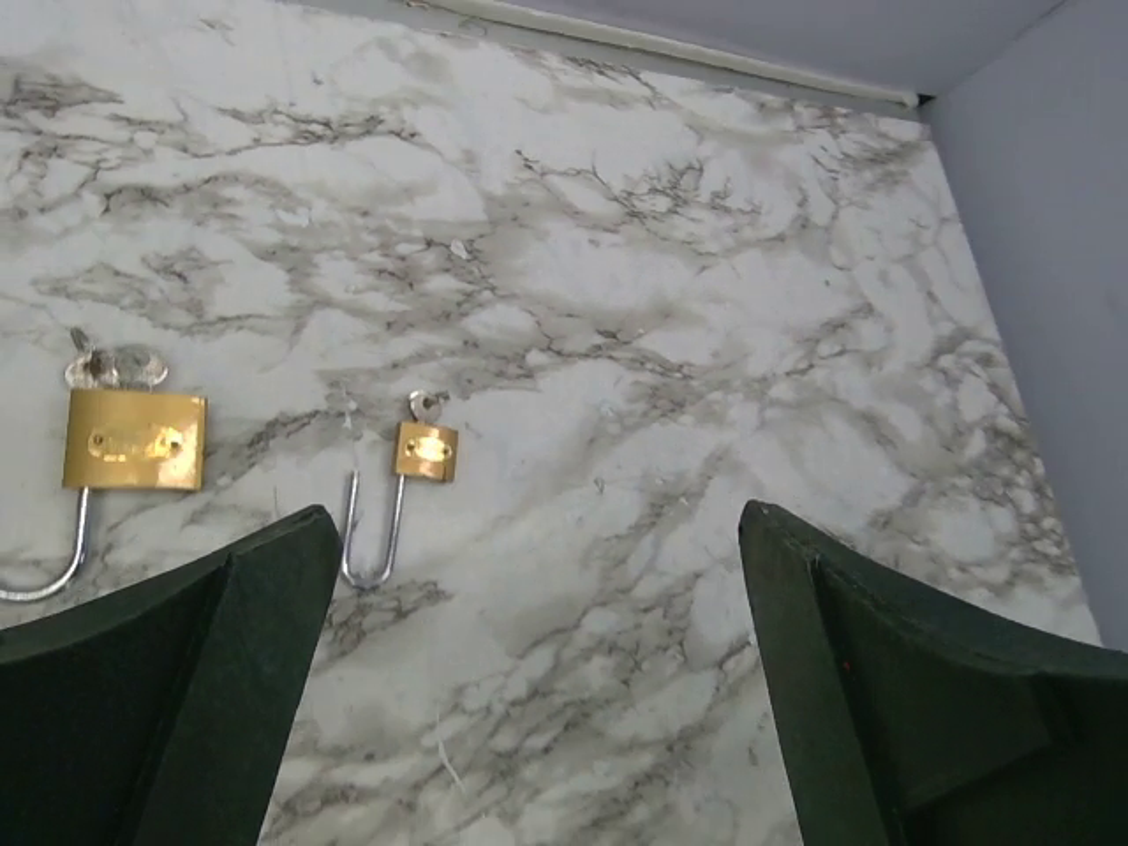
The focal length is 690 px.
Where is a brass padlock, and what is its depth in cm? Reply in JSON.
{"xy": [131, 439], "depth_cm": 27.0}
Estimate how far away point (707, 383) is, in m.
0.444
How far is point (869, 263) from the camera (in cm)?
56.2
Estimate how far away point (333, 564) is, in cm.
14.6
